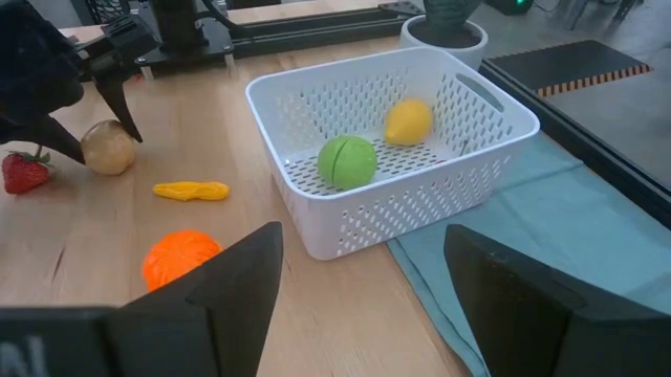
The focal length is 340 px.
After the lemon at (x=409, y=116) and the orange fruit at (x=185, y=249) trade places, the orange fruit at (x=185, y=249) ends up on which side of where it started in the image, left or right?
right
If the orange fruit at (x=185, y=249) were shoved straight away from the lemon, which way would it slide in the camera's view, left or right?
left
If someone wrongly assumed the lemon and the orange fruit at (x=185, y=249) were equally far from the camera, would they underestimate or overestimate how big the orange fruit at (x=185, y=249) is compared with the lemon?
overestimate
